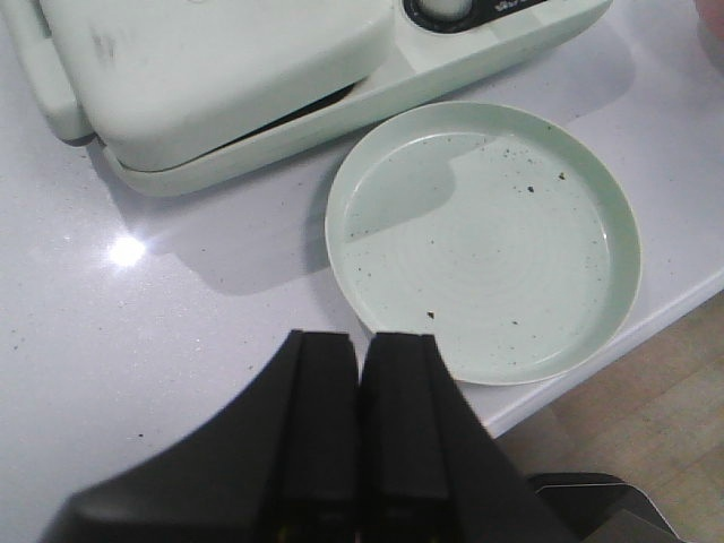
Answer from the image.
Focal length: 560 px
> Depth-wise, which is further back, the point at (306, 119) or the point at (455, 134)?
the point at (455, 134)
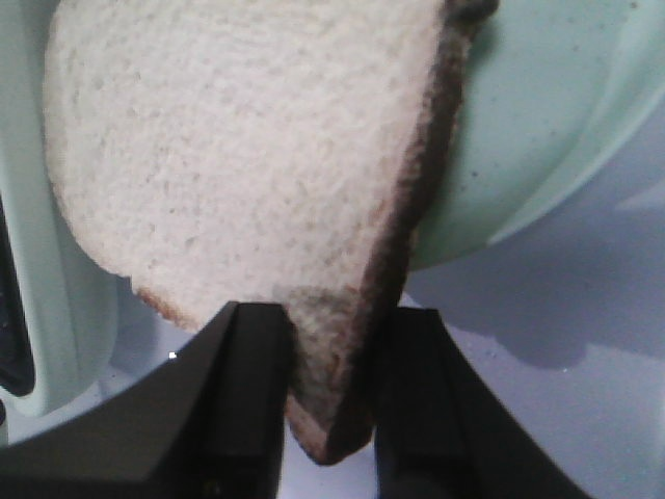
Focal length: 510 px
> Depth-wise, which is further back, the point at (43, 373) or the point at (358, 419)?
the point at (43, 373)
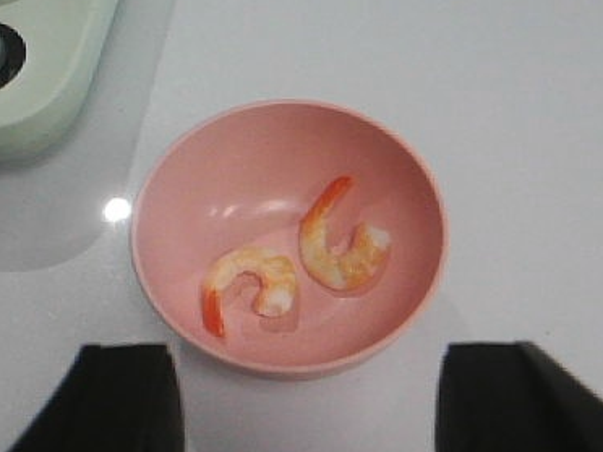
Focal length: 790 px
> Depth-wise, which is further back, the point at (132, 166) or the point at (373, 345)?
the point at (132, 166)
